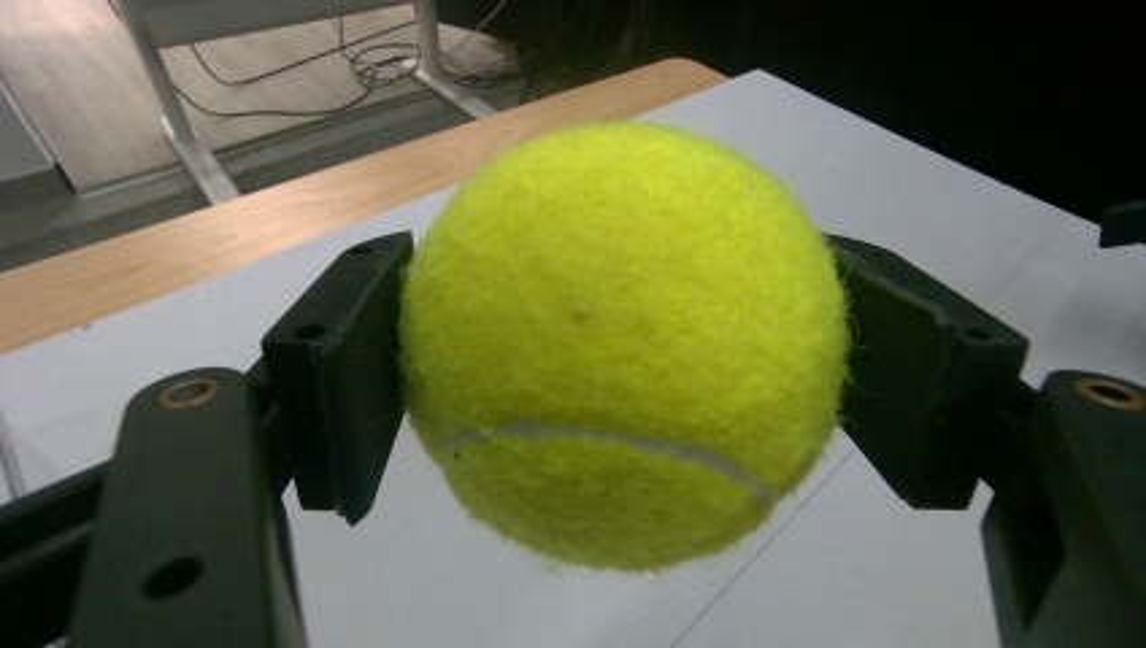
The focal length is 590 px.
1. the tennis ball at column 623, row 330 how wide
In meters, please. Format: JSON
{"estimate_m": 0.054}
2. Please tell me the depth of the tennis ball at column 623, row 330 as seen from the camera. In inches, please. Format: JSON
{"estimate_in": 2.3}
